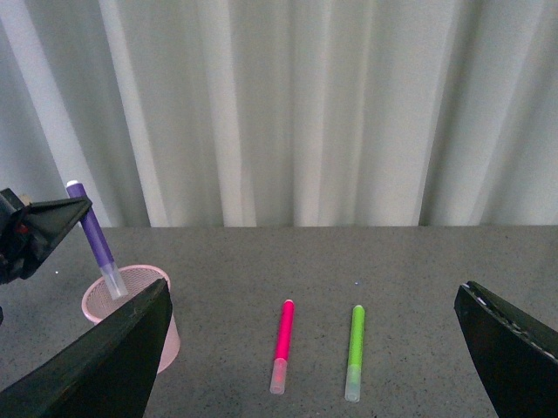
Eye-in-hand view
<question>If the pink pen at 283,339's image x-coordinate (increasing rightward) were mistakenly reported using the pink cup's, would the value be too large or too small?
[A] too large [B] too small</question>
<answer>[B]</answer>
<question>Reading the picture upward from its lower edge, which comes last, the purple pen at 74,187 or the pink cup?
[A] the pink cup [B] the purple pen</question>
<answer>[B]</answer>
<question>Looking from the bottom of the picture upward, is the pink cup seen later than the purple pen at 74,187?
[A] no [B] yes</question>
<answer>[A]</answer>
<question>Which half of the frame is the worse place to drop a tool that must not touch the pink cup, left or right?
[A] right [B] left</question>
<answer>[B]</answer>
